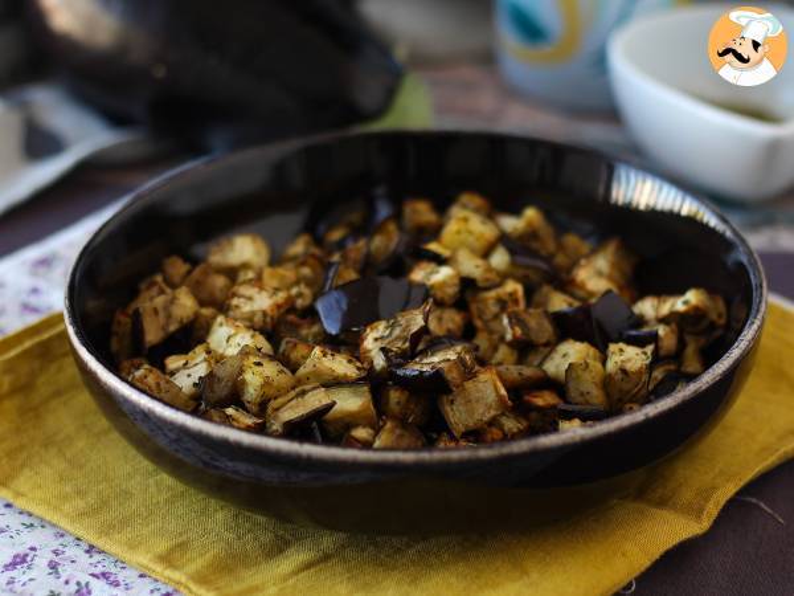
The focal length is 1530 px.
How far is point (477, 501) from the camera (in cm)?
39.1
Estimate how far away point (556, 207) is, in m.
0.537
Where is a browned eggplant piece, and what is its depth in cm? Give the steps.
Pixel: (367, 302)
Endpoints: (318, 313), (425, 289)
Size in the image = sqrt((425 - 318)^2 + (313 - 289)^2) = 110 px
True size: about 3.3 cm
Distance = focal length * true size / size in the image = 1530 * 3.3 / 110 = 45.9 cm
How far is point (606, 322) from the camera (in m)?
0.466
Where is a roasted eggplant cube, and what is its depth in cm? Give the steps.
Pixel: (328, 368)
Endpoints: (295, 372), (364, 367)
Size in the image = sqrt((364 - 295)^2 + (372 - 367)^2) = 69 px
True size: about 1.9 cm
Distance = focal length * true size / size in the image = 1530 * 1.9 / 69 = 42.1 cm
